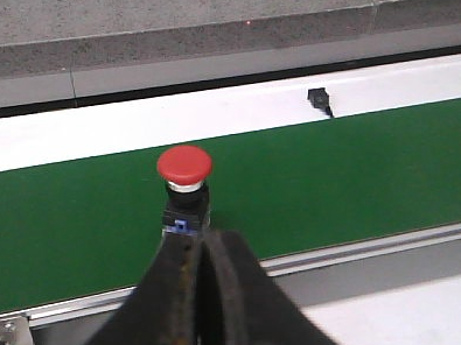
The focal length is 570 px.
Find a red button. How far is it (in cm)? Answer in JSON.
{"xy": [186, 164], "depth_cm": 40.1}
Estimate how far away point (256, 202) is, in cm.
46.8
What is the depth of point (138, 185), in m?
0.487
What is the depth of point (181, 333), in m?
0.073
